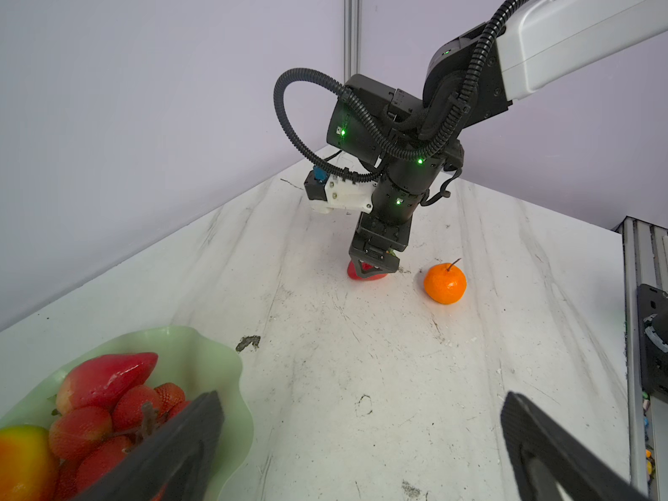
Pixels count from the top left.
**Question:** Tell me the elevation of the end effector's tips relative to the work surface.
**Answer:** 9.8 inches

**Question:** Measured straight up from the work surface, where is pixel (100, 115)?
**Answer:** 7.4 inches

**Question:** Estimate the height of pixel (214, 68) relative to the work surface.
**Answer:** 8.4 inches

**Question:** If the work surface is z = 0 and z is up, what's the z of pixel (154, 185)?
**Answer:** 2.9 inches

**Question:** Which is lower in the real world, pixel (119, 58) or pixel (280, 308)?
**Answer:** pixel (280, 308)

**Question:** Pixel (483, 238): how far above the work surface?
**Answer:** 0.0 inches

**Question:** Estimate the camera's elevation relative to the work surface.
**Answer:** 13.8 inches

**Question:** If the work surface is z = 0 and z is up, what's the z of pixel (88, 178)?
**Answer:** 4.7 inches

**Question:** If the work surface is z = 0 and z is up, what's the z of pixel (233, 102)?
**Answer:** 6.1 inches

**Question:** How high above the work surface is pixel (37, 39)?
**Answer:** 10.8 inches

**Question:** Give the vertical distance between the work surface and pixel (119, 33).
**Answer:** 10.7 inches

